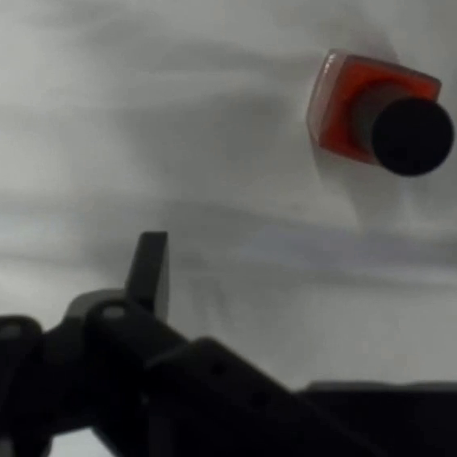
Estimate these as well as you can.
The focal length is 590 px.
For the red nail polish bottle to be centred across the width of the image, it must move to the left.
With the camera unmoved, the horizontal direction the black cap at (412, 127) must move in to be centred is left.
